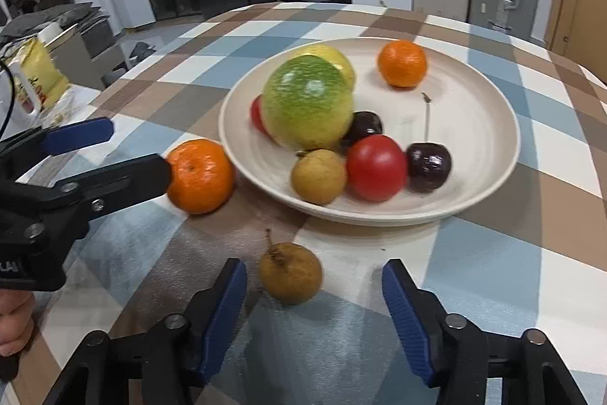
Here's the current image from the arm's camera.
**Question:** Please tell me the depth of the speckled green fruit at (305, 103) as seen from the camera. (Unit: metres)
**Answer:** About 0.128 metres.

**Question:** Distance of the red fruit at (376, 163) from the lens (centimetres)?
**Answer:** The depth is 13.1 centimetres.

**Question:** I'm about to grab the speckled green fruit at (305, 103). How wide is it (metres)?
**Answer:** It's about 0.046 metres across.

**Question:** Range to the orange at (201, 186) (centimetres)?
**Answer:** Roughly 14.0 centimetres from the viewpoint.

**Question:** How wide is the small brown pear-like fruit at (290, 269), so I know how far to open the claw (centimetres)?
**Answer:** Just about 2.6 centimetres.

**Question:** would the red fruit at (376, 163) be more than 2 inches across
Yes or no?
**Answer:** no

